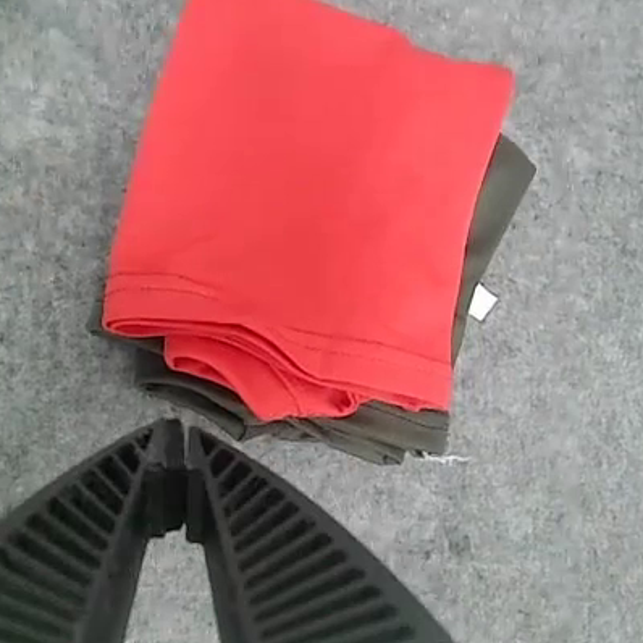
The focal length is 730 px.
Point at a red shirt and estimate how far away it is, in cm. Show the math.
Location: (307, 244)
Edges: (243, 438), (378, 24)
Apparent size = √((378 - 243)² + (438 - 24)²) = 435 px
Real size ≈ 18.6 cm
Depth = focal length × real size / apparent size = 730 × 18.6 / 435 = 31.2 cm
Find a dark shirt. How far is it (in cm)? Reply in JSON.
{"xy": [504, 210], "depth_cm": 33.5}
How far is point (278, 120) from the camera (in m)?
0.292
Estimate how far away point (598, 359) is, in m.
0.399
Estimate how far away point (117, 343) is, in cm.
30.0
